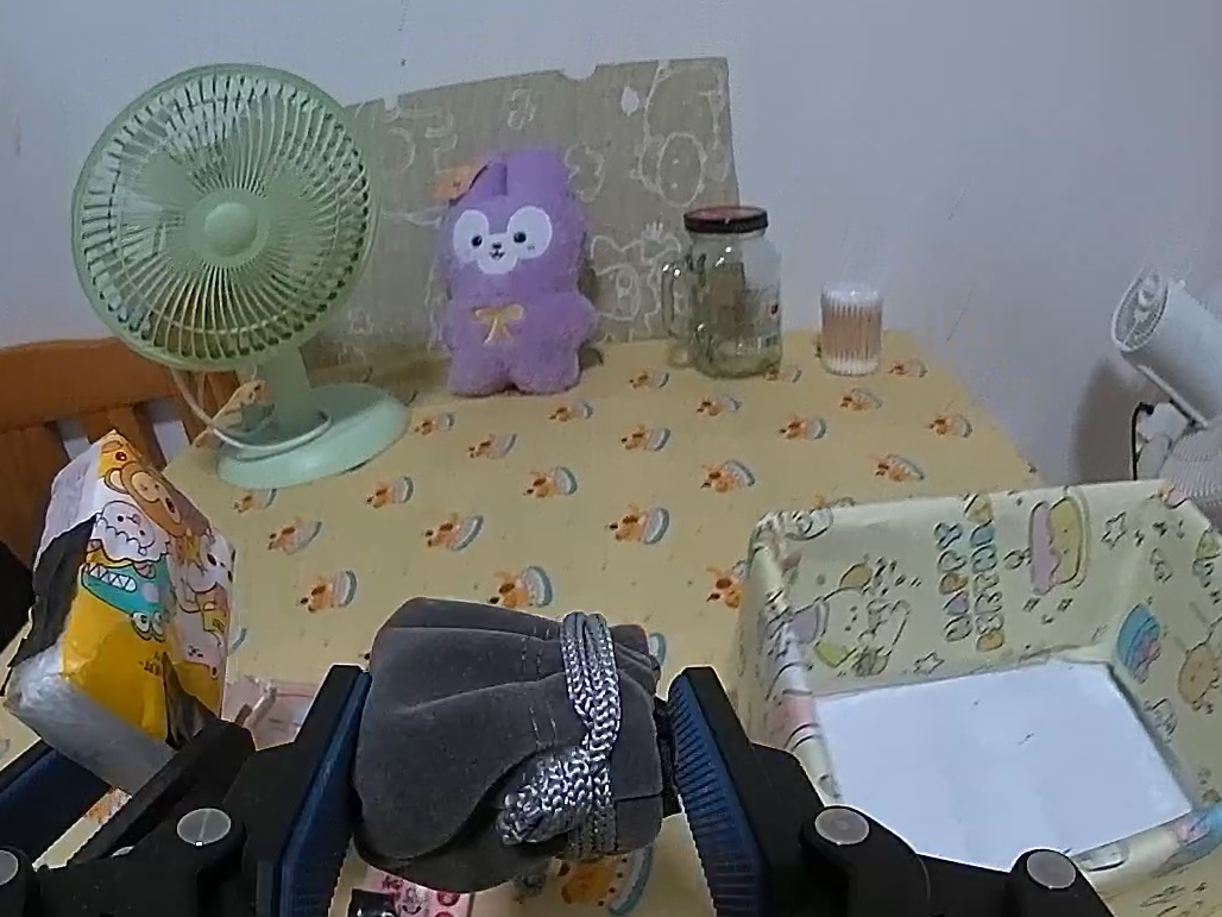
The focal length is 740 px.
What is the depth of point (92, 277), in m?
0.413
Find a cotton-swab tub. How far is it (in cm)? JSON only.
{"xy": [851, 330], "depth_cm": 56.1}
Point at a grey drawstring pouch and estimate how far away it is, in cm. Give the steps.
Position in the image: (491, 733)
Edges: (357, 737), (663, 766)
Apparent size = √((663 - 357)² + (766 - 737)²) = 307 px
Real size ≈ 4.5 cm
Distance from the camera = focal length × real size / apparent size = 740 × 4.5 / 307 = 10.8 cm
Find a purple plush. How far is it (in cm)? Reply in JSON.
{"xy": [514, 275], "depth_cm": 59.5}
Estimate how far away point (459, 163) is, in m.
0.645
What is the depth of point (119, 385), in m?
0.762
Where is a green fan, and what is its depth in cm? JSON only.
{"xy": [230, 239], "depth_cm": 41.8}
